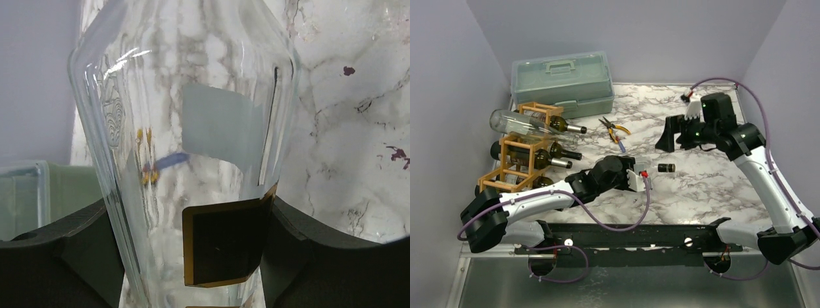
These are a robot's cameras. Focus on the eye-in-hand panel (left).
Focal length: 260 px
**Question:** Tell me how far into the scene the spot at [374, 76] sits, measured from the camera.
A. 8.1 inches
B. 4.6 inches
**Answer:** A. 8.1 inches

**Question:** The spot at [312, 132] — depth?
A. 9.4 inches
B. 30.0 inches
C. 16.8 inches
D. 53.6 inches
**Answer:** A. 9.4 inches

**Question:** Which sits in front relative to the camera, the spot at [303, 37] or the spot at [390, 100]?
A. the spot at [303, 37]
B. the spot at [390, 100]
**Answer:** B. the spot at [390, 100]

**Question:** Next, the distance between the spot at [312, 132] and the spot at [327, 74].
A. 4.5 inches
B. 2.1 inches
**Answer:** B. 2.1 inches

**Question:** Under 20 inches from the camera, the spot at [327, 74]?
A. Yes
B. No
**Answer:** A. Yes

**Question:** how far away is the spot at [376, 152] from the camera in this shot
A. 8.1 inches
B. 15.5 inches
**Answer:** A. 8.1 inches

**Question:** I'd like the distance from the camera to the spot at [305, 39].
A. 4.7 inches
B. 9.6 inches
**Answer:** B. 9.6 inches

